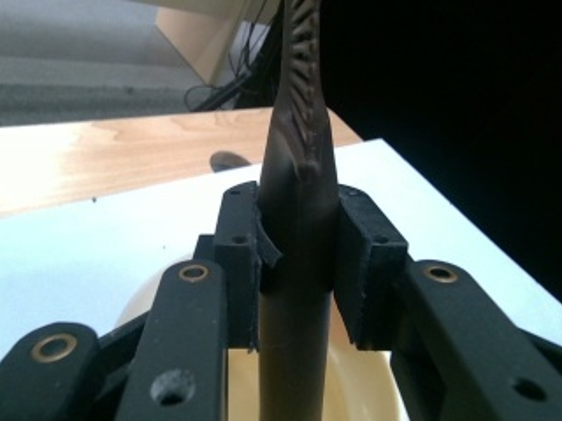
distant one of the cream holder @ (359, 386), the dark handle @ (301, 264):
cream holder
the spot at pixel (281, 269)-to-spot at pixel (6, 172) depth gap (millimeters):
158
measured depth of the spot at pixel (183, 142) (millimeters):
363
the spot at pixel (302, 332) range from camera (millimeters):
100
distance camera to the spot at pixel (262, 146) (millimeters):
418
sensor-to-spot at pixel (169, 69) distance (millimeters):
1832
